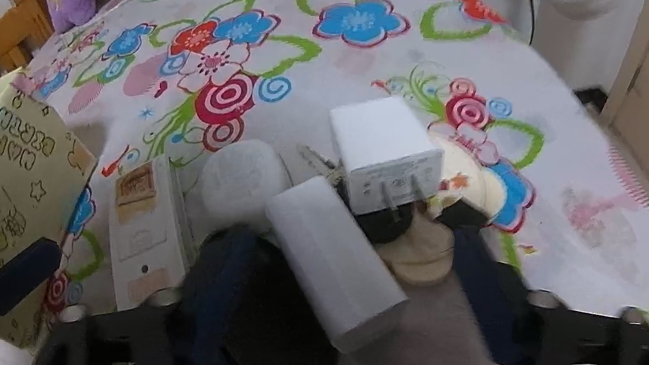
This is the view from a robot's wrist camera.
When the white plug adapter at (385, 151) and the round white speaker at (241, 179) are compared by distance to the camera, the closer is the white plug adapter.
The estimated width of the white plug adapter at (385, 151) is 1.4 inches.
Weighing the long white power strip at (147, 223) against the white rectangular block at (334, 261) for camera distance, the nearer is the white rectangular block.
